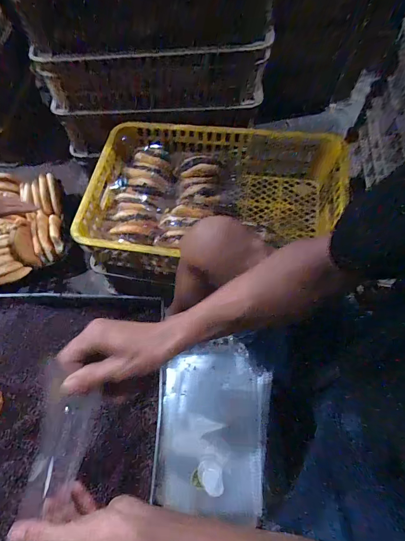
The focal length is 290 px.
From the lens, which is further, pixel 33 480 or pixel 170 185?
pixel 170 185

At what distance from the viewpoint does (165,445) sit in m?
0.442

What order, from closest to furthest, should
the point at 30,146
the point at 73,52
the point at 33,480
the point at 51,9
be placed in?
the point at 33,480
the point at 51,9
the point at 73,52
the point at 30,146

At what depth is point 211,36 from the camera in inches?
30.12

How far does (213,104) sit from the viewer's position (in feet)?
3.118

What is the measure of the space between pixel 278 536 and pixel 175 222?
2.102 ft

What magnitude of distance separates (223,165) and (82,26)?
446 millimetres

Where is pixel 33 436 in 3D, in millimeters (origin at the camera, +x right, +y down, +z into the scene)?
(-278, 273, 416)

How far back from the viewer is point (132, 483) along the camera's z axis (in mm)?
403

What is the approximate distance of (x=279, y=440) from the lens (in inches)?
17.49

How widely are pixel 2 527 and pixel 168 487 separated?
0.838ft

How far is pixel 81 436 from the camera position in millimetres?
427

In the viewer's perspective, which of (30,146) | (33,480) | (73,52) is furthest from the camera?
(30,146)

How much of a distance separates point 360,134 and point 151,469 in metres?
1.099

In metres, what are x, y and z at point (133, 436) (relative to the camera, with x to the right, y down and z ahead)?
(-0.117, 0.282, 0.446)

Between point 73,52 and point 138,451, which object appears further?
point 73,52

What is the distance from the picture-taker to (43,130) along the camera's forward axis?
1100mm

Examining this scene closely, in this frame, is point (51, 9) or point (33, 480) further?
point (51, 9)

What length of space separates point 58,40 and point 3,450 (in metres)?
0.894

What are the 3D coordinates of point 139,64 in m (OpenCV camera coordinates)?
(-0.164, -0.495, 0.806)

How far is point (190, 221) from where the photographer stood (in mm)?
768

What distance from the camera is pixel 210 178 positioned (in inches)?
35.80

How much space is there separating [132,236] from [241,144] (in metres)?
0.414
